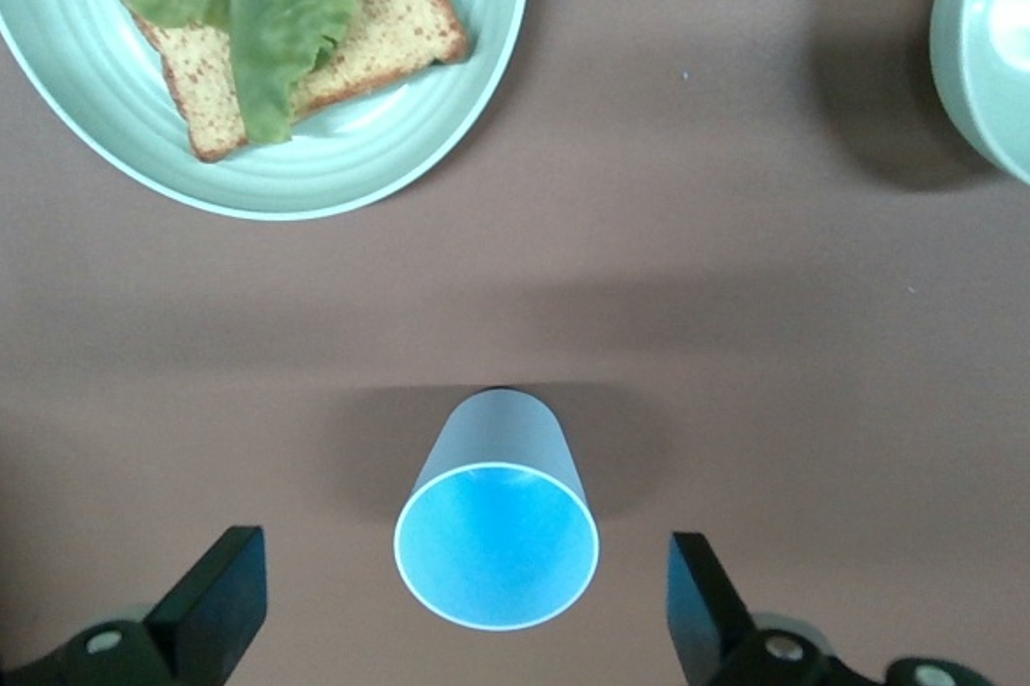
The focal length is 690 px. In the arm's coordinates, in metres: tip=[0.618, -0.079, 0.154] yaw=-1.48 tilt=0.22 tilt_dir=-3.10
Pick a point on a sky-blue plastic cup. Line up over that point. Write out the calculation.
Sky-blue plastic cup: pixel (496, 542)
Going straight down, the gripper lands at: (492, 340)
Gap right in the picture ~ 0.000 m
Gap up in the picture ~ -0.083 m
Picture right, in the arm's axes = (cos(yaw), sin(yaw)) = (cos(-1.48), sin(-1.48)) = (0.091, -0.996)
Picture up, in the arm's axes = (-sin(yaw), cos(yaw)) = (0.996, 0.091)
Move = gap right * picture right + gap up * picture up = 0.000 * (0.091, -0.996) + (-0.083) * (0.996, 0.091) = (-0.083, -0.008) m
Goal = tip + move = (0.618, -0.079) + (-0.083, -0.008) = (0.535, -0.087) m
Length of the move = sqrt((-0.083)**2 + (-0.008)**2) = 0.083 m
Lined up before the move (within 0.02 m)? 0.083 >= 0.02, so no
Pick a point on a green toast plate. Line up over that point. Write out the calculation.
Green toast plate: pixel (69, 30)
Going straight down, the gripper lands at: (492, 340)
Gap right in the picture ~ -0.157 m
Gap up in the picture ~ 0.137 m
Picture right, in the arm's axes = (cos(yaw), sin(yaw)) = (cos(-1.48), sin(-1.48)) = (0.091, -0.996)
Picture up, in the arm's axes = (-sin(yaw), cos(yaw)) = (0.996, 0.091)
Move = gap right * picture right + gap up * picture up = -0.157 * (0.091, -0.996) + 0.137 * (0.996, 0.091) = (0.122, 0.169) m
Goal = tip + move = (0.618, -0.079) + (0.122, 0.169) = (0.740, 0.090) m
Length of the move = sqrt(0.122**2 + 0.169**2) = 0.208 m
Lined up before the move (within 0.02 m)? 0.208 >= 0.02, so no
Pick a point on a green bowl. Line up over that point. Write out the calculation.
Green bowl: pixel (1002, 7)
Going straight down, the gripper lands at: (492, 340)
Gap right in the picture ~ 0.198 m
Gap up in the picture ~ 0.137 m
Picture right, in the arm's axes = (cos(yaw), sin(yaw)) = (cos(-1.48), sin(-1.48)) = (0.091, -0.996)
Picture up, in the arm's axes = (-sin(yaw), cos(yaw)) = (0.996, 0.091)
Move = gap right * picture right + gap up * picture up = 0.198 * (0.091, -0.996) + 0.137 * (0.996, 0.091) = (0.154, -0.185) m
Goal = tip + move = (0.618, -0.079) + (0.154, -0.185) = (0.772, -0.264) m
Length of the move = sqrt(0.154**2 + (-0.185)**2) = 0.241 m
Lined up before the move (within 0.02 m)? 0.241 >= 0.02, so no
